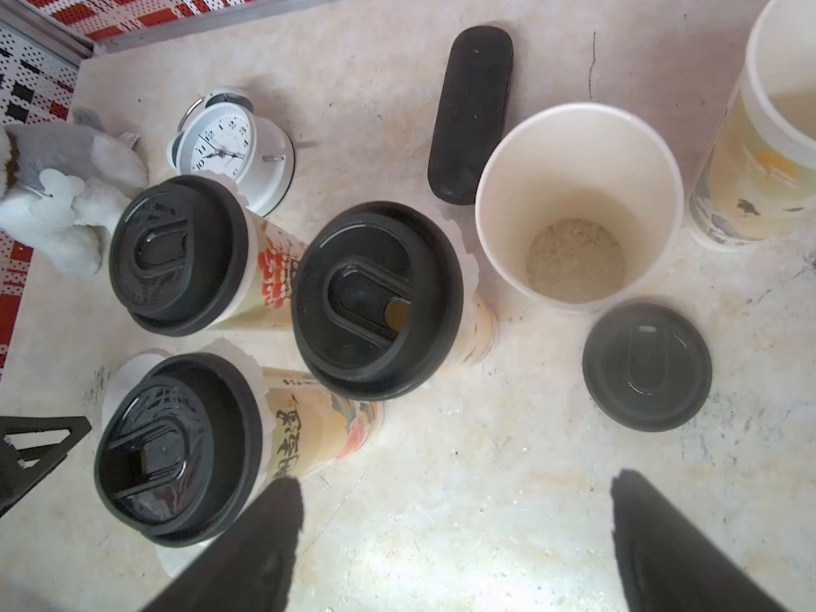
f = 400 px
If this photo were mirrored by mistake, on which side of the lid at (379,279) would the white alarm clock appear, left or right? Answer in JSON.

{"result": "right"}

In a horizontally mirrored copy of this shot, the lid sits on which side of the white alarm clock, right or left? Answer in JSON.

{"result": "left"}

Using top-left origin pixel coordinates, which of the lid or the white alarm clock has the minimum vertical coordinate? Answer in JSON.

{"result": "the white alarm clock"}

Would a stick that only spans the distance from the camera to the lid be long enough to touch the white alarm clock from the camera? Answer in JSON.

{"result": "no"}

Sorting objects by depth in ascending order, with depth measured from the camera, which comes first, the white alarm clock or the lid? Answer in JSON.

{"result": "the lid"}

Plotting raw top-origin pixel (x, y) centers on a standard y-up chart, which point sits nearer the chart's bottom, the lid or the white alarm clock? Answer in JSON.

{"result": "the white alarm clock"}

